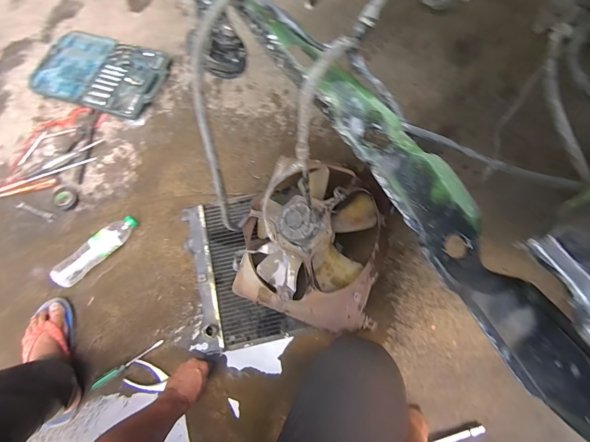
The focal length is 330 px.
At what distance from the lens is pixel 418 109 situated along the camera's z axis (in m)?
0.902

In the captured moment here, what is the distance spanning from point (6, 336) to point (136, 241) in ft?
1.176

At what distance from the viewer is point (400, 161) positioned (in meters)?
0.288

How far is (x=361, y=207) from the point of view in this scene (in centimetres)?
61.3

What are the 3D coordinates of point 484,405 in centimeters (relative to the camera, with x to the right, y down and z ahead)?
(40.5, 39.4, 70.3)

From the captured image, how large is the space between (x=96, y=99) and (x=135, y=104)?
11.2 centimetres

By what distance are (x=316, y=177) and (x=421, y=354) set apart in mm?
463

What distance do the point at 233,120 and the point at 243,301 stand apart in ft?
1.644

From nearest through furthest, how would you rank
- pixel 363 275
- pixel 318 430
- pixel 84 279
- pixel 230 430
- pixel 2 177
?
1. pixel 318 430
2. pixel 363 275
3. pixel 230 430
4. pixel 84 279
5. pixel 2 177

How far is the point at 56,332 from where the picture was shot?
2.429 ft

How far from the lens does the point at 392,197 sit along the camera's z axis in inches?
9.93

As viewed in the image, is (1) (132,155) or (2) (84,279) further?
(1) (132,155)

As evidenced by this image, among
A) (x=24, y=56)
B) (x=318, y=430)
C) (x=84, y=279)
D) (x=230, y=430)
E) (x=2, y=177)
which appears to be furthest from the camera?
(x=24, y=56)

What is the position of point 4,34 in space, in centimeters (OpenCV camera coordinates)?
(-90.8, -58.4, 103.0)

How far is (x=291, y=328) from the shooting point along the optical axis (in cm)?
72.9

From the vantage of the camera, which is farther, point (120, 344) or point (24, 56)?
point (24, 56)

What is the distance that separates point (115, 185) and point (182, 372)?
52.6 cm

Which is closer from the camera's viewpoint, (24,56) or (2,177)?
(2,177)

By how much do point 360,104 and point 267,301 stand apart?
0.462 meters

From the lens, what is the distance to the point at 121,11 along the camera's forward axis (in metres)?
1.067

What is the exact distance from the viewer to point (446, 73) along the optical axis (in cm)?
93.0

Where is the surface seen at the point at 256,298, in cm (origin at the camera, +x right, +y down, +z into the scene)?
(-8.0, 15.9, 67.8)

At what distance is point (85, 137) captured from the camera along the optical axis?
0.918 meters
